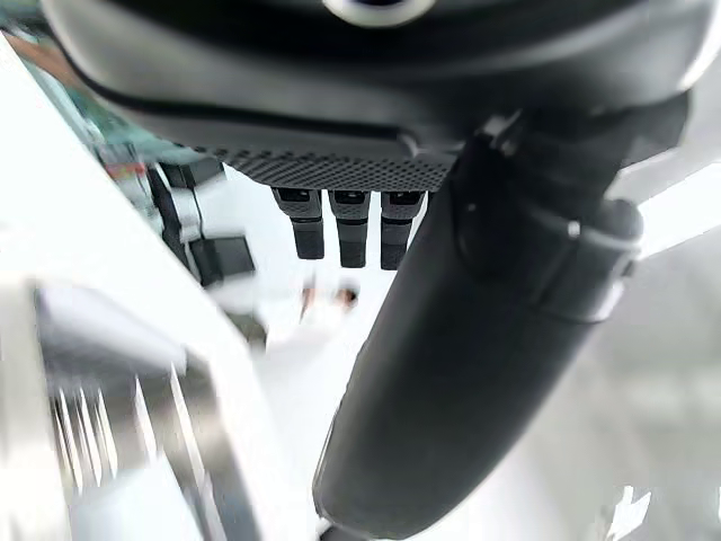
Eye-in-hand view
<question>Which one is deeper in the image, the spot at x=353, y=212 or the spot at x=299, y=143?
[a] the spot at x=353, y=212 [b] the spot at x=299, y=143</question>
<answer>[a] the spot at x=353, y=212</answer>
<question>Between the spot at x=64, y=260 and the spot at x=429, y=496, what's closest to the camera?
[a] the spot at x=64, y=260 [b] the spot at x=429, y=496</question>
<answer>[b] the spot at x=429, y=496</answer>
<question>Please report the distance between the lens and the spot at x=398, y=505.
[a] 16.3 cm [b] 35.5 cm [c] 7.5 cm</question>
<answer>[c] 7.5 cm</answer>
